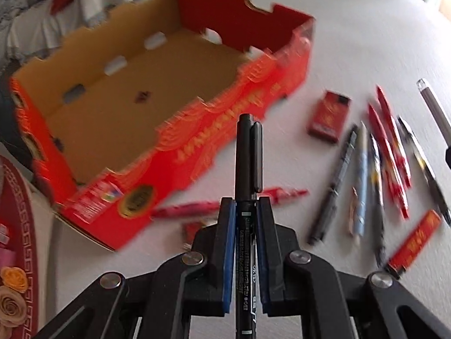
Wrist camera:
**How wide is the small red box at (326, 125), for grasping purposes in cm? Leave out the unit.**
3.3

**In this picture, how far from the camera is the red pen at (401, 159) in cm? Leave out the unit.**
23.6

